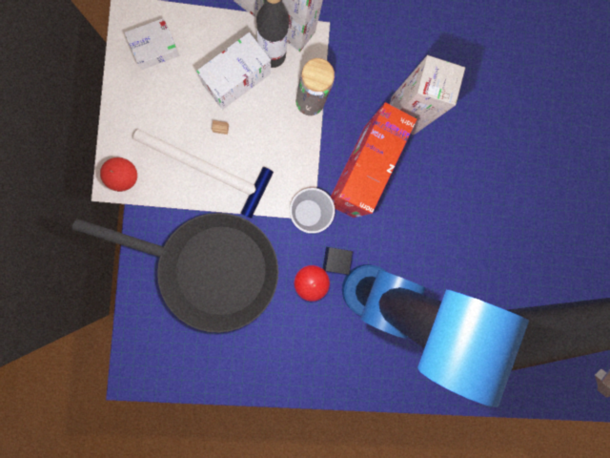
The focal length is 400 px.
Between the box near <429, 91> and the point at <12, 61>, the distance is 94.4 cm.
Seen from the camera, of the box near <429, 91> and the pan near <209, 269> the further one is the pan.
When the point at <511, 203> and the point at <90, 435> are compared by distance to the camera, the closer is the point at <511, 203>.
